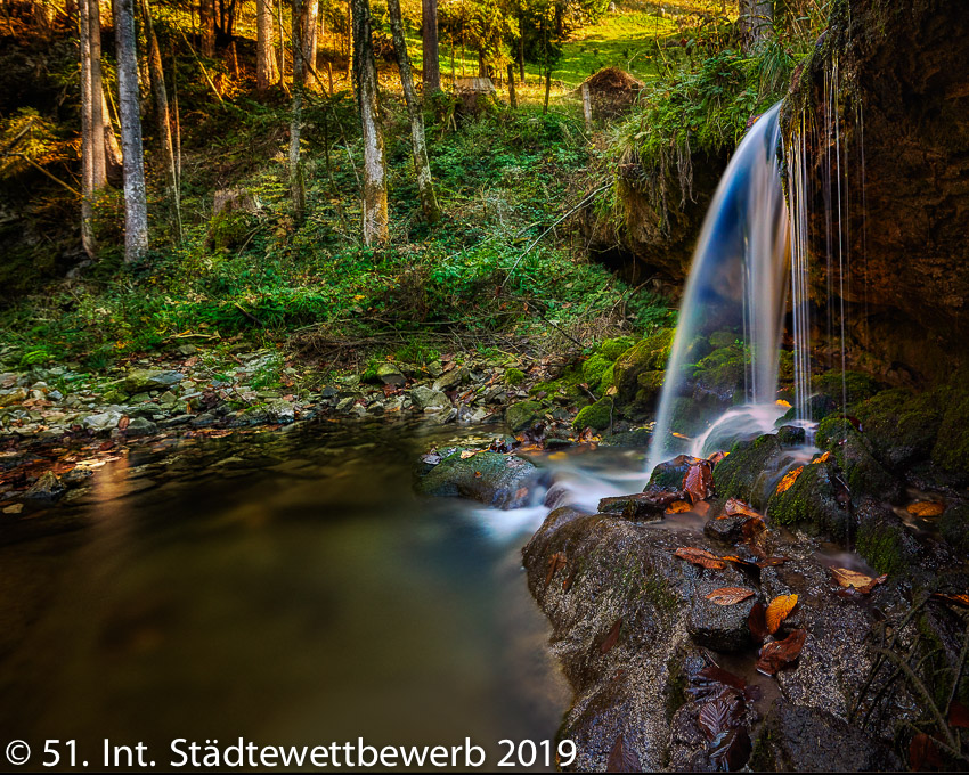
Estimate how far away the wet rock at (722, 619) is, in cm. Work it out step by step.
Endpoints: (718, 581), (718, 652)
Real size ≈ 29.2 cm
Size in pixels = 652 - 581 = 71 px
Focal length ≈ 530 px
Distance = focal length * real size / size in pixels = 530 * 29.2 / 71 = 218.0 cm
